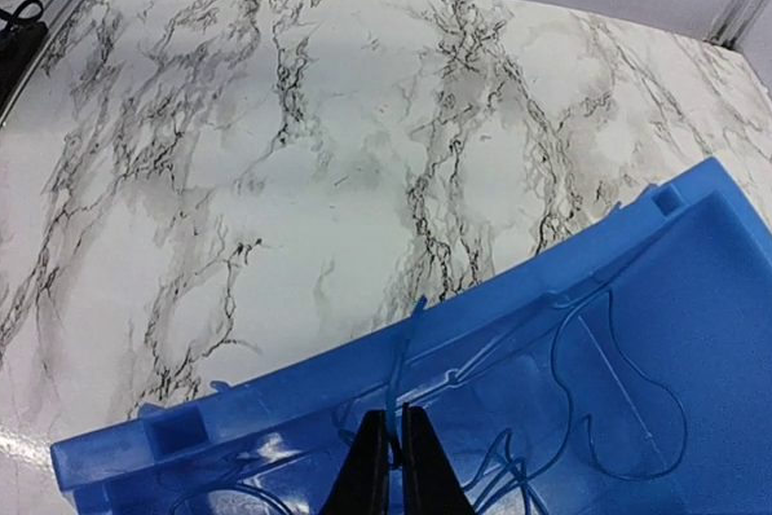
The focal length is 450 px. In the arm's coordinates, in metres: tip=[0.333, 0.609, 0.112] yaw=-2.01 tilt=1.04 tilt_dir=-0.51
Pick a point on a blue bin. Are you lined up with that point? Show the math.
Blue bin: pixel (682, 352)
Spot straight below the gripper: (367, 443)
Offset right in the image ≈ 0.121 m
Offset up in the image ≈ 0.019 m
Image right, in the arm's axes = (cos(yaw), sin(yaw)) = (cos(-2.01), sin(-2.01)) = (-0.425, -0.905)
Image up, in the arm's axes = (-sin(yaw), cos(yaw)) = (0.905, -0.425)
Move = offset right × image right + offset up × image up = 0.121 × (-0.425, -0.905) + 0.019 × (0.905, -0.425) = (-0.034, -0.118) m
Goal = tip + move = (0.333, 0.609) + (-0.034, -0.118) = (0.299, 0.491) m
Length of the move = √((-0.034)² + (-0.118)²) = 0.123 m
Lined up (within 0.02 m)? 0.123 ≥ 0.02, so no
